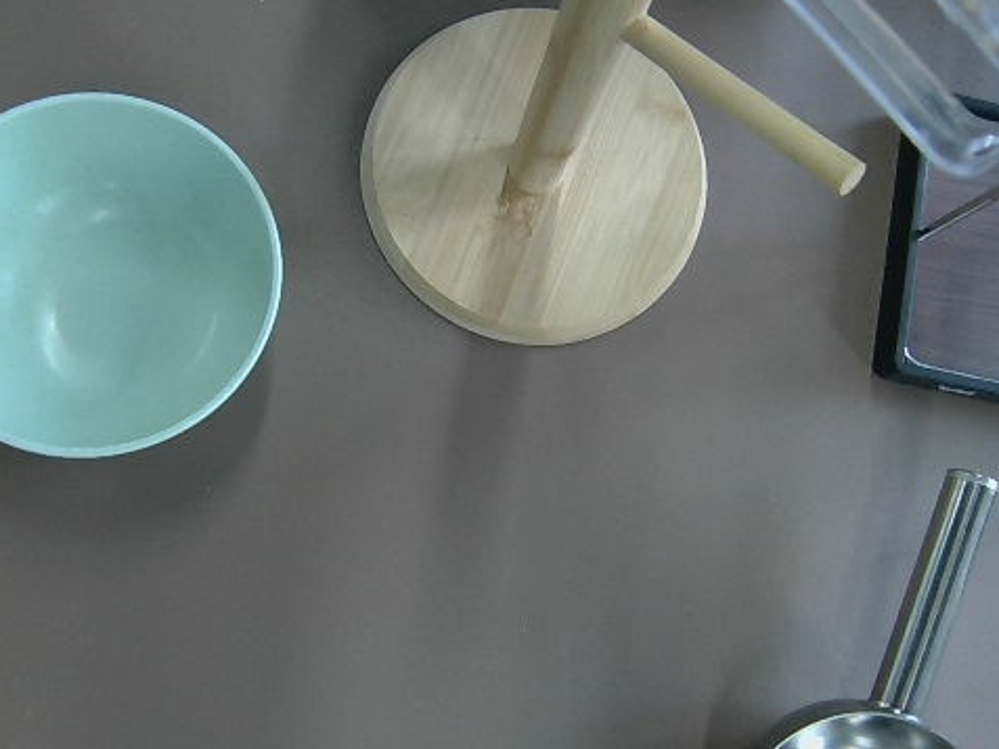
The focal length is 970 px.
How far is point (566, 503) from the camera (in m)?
0.404
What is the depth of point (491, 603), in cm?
39.4
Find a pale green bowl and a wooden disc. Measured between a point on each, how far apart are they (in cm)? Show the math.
Pale green bowl: pixel (86, 277), depth ≈ 38.9 cm
Wooden disc: pixel (562, 273), depth ≈ 40.7 cm
Difference in the image plane ≈ 19.3 cm
Depth difference = 40.7 - 38.9 = 1.8 cm
Total distance = √(difference in the image plane² + depth difference²) = √(19.3² + 1.8²) = 19.4 cm
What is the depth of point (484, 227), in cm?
40.8
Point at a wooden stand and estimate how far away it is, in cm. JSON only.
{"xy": [535, 153], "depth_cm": 37.5}
